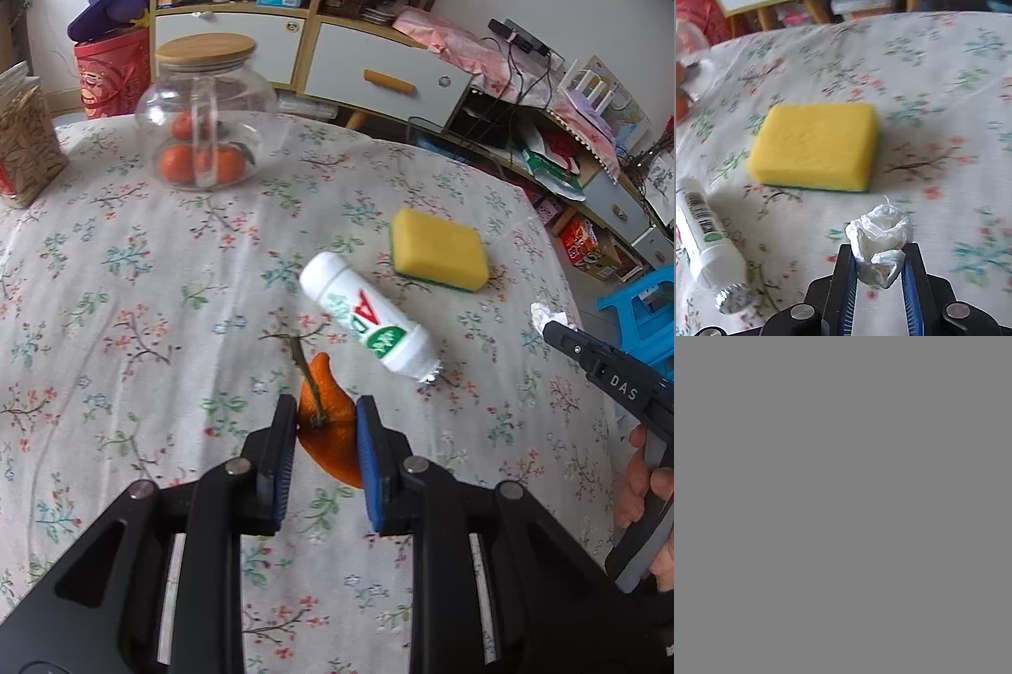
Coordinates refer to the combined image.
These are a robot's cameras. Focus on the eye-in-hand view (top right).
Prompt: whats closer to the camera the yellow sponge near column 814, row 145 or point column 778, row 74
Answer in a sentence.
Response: In this photo, of the yellow sponge near column 814, row 145 and point column 778, row 74, the one closer to the camera is the yellow sponge near column 814, row 145.

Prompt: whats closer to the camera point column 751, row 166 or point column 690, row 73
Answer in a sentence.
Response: In this photo, of point column 751, row 166 and point column 690, row 73, the one closer to the camera is point column 751, row 166.

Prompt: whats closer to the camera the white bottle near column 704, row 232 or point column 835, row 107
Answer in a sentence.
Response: In this photo, of the white bottle near column 704, row 232 and point column 835, row 107, the one closer to the camera is the white bottle near column 704, row 232.

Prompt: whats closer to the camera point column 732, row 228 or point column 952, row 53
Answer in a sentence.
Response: In this photo, of point column 732, row 228 and point column 952, row 53, the one closer to the camera is point column 732, row 228.

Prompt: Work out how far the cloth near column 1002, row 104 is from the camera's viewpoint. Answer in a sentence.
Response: From the viewpoint of this photo, the cloth near column 1002, row 104 is 21.2 cm away.

